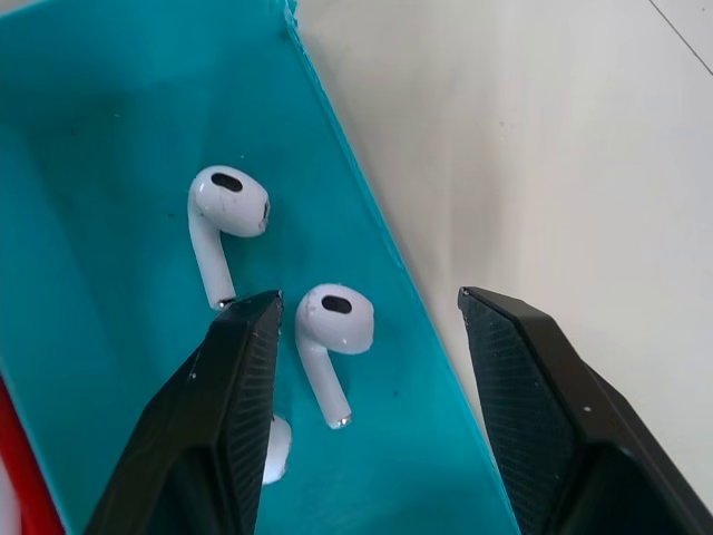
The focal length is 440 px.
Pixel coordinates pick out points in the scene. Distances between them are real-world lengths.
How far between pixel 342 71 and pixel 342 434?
0.416 ft

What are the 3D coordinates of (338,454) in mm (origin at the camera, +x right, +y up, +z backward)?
(-4, -59, -137)

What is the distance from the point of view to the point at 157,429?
0.060m

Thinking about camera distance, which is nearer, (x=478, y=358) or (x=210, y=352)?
(x=210, y=352)

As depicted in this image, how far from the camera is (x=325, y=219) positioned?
151mm

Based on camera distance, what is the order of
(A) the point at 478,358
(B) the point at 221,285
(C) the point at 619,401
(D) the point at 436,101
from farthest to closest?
(D) the point at 436,101 > (B) the point at 221,285 > (A) the point at 478,358 > (C) the point at 619,401

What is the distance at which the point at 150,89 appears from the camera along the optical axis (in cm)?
14.9

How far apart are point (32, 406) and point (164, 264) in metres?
0.053

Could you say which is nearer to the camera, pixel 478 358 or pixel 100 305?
pixel 478 358

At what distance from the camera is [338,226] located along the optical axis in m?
0.151

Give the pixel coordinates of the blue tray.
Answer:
(100, 223)

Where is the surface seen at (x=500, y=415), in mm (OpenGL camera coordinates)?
(27, -27, -78)

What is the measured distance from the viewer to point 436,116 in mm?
163

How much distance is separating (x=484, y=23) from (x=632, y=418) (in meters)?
0.156

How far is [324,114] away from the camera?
0.156 meters

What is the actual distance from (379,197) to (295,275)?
0.041m

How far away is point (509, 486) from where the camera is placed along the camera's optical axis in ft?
0.246

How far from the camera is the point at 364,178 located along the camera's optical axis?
15.6 centimetres
